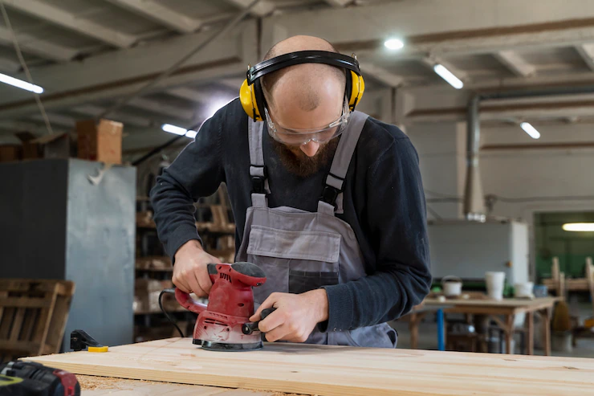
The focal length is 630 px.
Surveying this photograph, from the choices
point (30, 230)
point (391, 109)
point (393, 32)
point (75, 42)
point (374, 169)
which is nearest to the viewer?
point (374, 169)

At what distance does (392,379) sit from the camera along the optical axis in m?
1.15

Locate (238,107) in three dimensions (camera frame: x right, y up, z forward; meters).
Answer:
(-0.18, 0.28, 1.92)

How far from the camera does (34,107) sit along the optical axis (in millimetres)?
9336

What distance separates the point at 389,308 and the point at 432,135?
9.70 meters

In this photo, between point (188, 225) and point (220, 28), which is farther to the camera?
point (220, 28)

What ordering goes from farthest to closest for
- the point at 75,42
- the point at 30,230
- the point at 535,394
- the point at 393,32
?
1. the point at 75,42
2. the point at 393,32
3. the point at 30,230
4. the point at 535,394

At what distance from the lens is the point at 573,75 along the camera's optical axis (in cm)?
936

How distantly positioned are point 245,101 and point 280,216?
331mm

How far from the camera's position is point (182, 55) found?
299 inches

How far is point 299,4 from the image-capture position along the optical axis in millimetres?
6965

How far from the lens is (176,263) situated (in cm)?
170

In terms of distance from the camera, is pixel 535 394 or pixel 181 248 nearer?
pixel 535 394

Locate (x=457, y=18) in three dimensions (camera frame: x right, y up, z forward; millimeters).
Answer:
(1622, 1812, 6324)

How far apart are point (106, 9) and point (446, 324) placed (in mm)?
5194

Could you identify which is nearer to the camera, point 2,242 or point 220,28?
point 2,242

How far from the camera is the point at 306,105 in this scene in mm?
1471

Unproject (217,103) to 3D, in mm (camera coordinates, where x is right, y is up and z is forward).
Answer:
(-1358, 1627, 10781)

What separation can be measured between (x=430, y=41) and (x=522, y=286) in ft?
9.10

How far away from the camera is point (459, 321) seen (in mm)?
7402

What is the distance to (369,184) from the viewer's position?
169 cm

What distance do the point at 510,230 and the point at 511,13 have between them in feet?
12.5

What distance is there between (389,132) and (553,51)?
25.7ft
